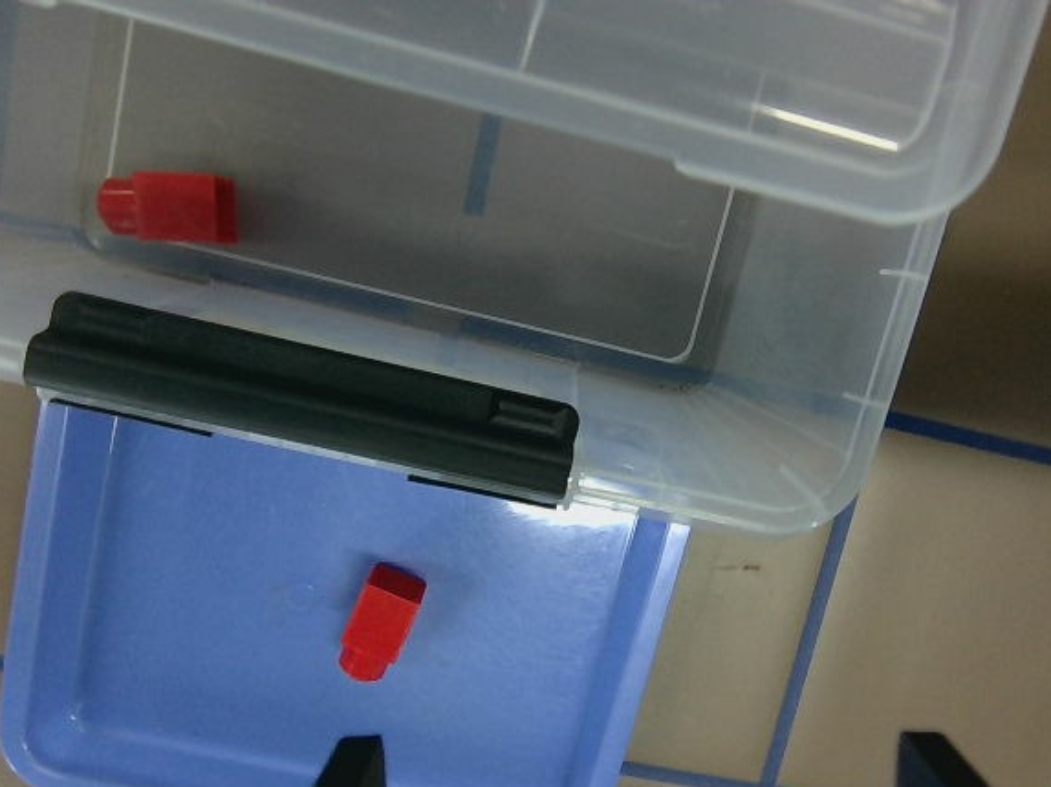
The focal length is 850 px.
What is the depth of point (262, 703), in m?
0.485
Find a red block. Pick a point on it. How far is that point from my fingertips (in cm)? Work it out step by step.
Where the fingertips would meet: at (645, 746), depth ≈ 16.0 cm
Red block: at (385, 608), depth ≈ 44.7 cm
Forward = object depth − fingertip depth = 44.7 − 16.0 = 28.7 cm
Right of the fingertips ≈ -11.6 cm
Down from the fingertips ≈ 3.1 cm
Total distance = √(forward² + right² + down²) = √(28.7² + (-11.6)² + 3.1²) = 31.1 cm
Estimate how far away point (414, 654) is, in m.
0.485
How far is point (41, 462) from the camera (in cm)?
42.9
